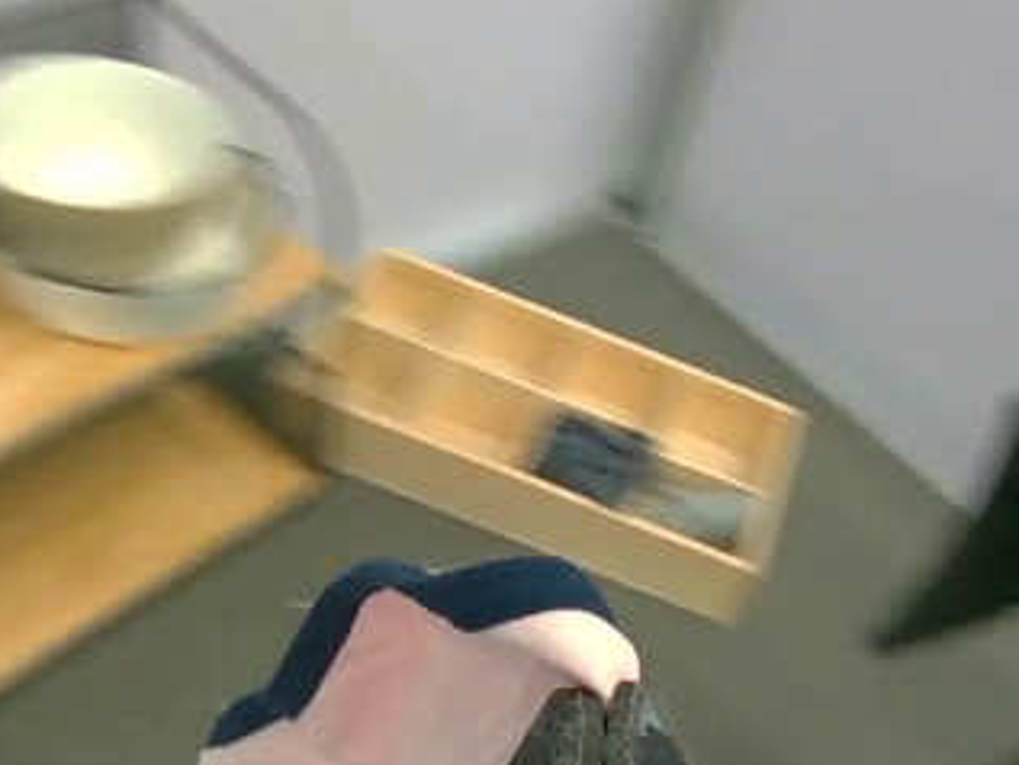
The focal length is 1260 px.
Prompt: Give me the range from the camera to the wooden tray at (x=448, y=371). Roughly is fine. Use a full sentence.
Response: The estimated depth of the wooden tray at (x=448, y=371) from the camera is 81 cm.

